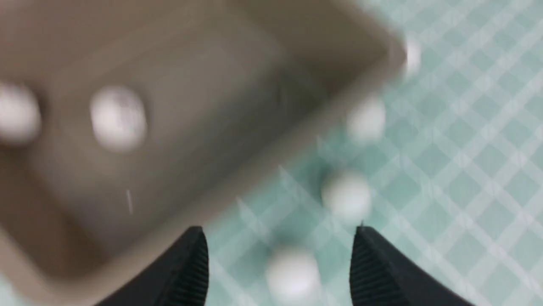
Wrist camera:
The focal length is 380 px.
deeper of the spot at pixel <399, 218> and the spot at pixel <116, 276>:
the spot at pixel <399, 218>
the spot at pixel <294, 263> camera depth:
30.7 cm
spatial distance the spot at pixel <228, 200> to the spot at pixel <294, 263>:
10.0 cm
